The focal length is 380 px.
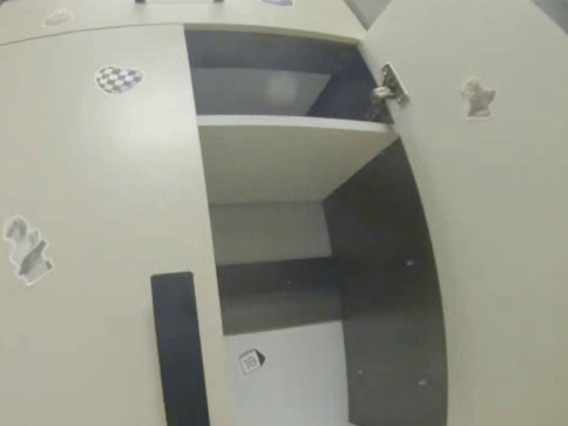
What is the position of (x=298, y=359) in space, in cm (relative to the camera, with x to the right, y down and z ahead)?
(3.5, 28.5, 60.9)

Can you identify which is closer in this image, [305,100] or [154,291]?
[154,291]

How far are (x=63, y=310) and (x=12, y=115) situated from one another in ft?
0.807

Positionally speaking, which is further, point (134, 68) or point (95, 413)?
point (134, 68)

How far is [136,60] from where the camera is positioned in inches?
15.28

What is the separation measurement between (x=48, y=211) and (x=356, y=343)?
497mm

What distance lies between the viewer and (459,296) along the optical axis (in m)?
0.365

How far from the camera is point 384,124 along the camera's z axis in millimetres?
450

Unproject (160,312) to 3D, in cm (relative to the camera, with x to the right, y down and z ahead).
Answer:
(-9.4, 8.6, 26.6)

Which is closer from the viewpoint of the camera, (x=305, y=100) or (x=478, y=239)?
(x=478, y=239)

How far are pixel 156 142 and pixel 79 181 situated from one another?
3.39 inches

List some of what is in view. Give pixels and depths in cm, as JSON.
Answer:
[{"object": "shoe cabinet", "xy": [174, 4], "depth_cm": 45.1}]

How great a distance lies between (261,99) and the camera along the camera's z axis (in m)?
0.618

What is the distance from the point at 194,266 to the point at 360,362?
0.385 metres

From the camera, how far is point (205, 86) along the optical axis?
0.550 m

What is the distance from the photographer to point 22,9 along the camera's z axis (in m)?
0.375

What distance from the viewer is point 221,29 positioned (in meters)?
0.449

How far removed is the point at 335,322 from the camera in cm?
65.2
